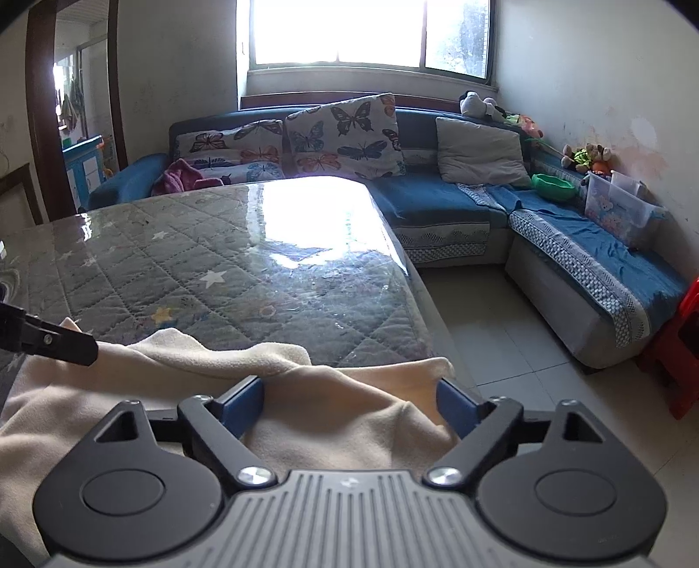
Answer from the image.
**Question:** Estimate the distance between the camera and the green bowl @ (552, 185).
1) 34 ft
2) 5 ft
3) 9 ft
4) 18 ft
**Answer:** 2)

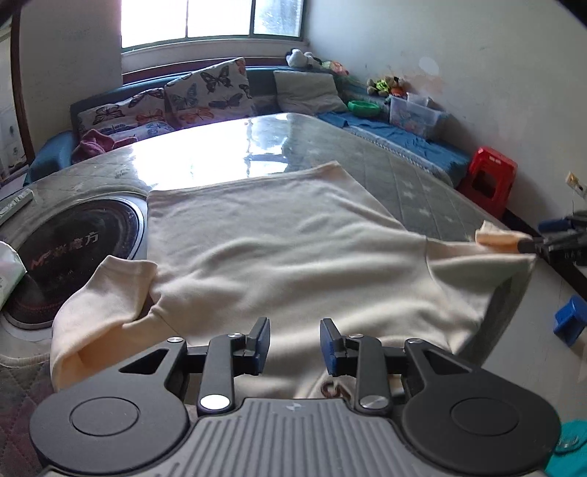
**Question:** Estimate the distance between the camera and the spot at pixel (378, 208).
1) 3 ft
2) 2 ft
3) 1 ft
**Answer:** 3)

